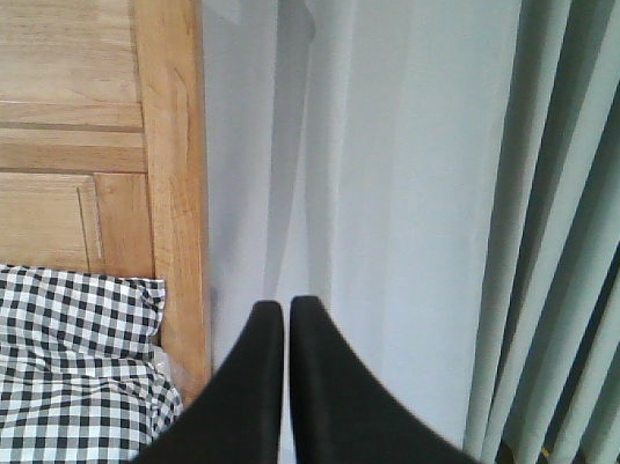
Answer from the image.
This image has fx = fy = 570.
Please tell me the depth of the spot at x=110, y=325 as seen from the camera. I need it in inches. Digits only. 28.2
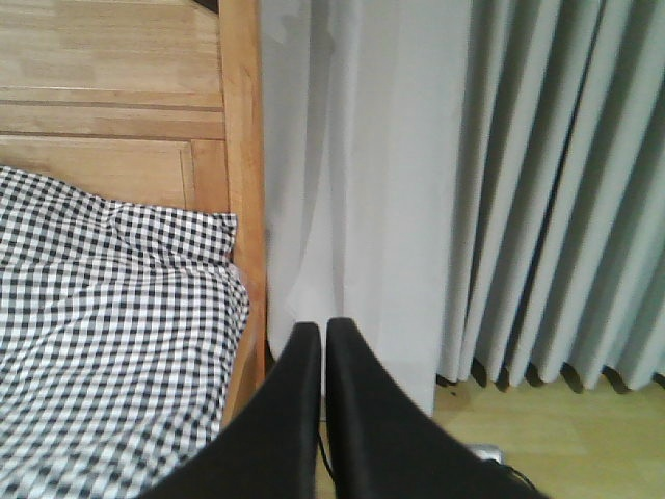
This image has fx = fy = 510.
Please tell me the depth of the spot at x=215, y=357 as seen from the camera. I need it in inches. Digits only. 30.0
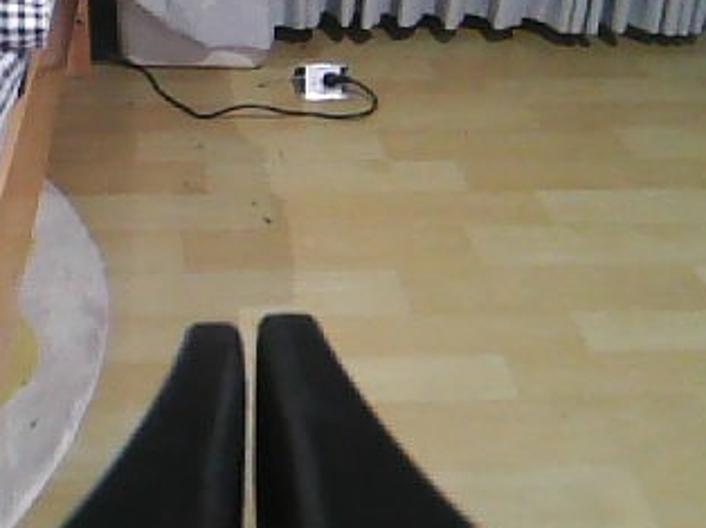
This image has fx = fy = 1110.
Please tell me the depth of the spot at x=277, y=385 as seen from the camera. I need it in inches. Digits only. 4.1
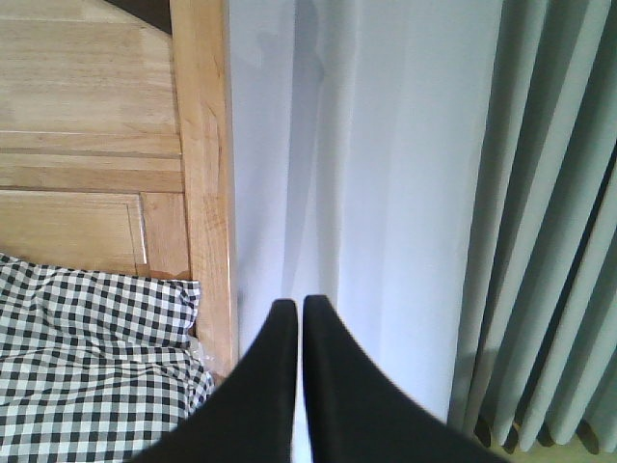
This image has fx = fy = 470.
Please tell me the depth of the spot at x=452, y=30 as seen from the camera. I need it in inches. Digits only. 27.6
